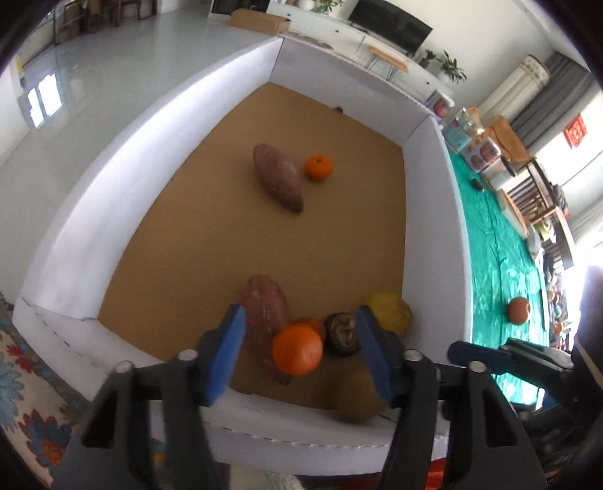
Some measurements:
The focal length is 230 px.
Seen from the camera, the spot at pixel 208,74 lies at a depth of 169mm.
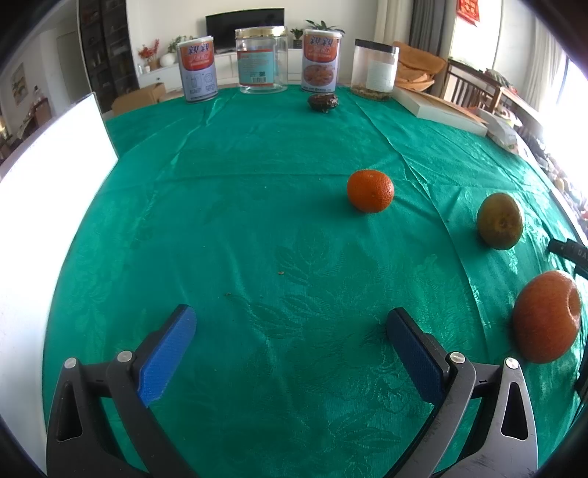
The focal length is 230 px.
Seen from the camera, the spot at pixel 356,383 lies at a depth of 92mm.
